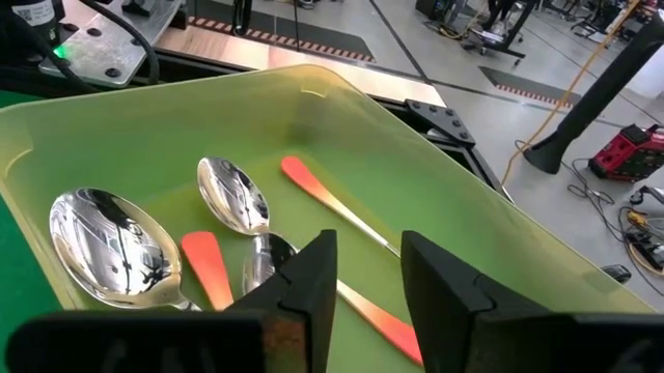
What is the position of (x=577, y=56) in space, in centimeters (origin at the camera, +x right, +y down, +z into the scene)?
(359.5, -198.3, 495.3)

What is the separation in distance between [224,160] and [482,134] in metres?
2.501

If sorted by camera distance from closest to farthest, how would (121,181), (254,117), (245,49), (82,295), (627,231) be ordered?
(82,295), (121,181), (254,117), (245,49), (627,231)

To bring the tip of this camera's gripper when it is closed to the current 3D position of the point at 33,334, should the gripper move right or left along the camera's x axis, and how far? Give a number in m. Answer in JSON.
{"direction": "left", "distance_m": 0.042}

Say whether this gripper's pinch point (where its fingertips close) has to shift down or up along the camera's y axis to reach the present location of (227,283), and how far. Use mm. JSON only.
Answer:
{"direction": "down", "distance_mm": 27}

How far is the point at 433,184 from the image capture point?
22.1 centimetres

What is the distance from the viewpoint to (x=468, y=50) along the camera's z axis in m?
3.805

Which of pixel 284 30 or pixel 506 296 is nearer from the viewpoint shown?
pixel 506 296

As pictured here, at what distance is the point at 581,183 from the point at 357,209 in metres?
2.674

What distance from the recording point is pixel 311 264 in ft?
0.253

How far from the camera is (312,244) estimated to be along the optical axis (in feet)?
0.298

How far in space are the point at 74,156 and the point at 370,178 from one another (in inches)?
6.76

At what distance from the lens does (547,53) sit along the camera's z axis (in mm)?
4659

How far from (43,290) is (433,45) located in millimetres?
3921

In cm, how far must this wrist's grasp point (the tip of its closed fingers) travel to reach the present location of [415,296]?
2.4

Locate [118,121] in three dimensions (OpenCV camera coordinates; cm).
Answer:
(-10.0, -3.1, 15.4)

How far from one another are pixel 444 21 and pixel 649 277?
3.393m

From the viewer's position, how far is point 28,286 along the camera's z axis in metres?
0.148

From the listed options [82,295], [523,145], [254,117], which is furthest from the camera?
[523,145]

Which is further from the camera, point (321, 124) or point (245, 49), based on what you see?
point (245, 49)

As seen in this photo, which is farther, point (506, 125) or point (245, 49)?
point (506, 125)

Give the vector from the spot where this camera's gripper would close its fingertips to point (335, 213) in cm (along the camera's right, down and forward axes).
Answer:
(-1.1, -0.2, 12.2)

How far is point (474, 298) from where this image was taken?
2.51 inches

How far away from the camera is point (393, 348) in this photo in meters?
0.180

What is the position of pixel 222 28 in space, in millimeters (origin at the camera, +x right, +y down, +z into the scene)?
(-796, -1135, 2355)

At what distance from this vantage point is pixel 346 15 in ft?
11.113

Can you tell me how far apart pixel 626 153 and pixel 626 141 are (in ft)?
0.290
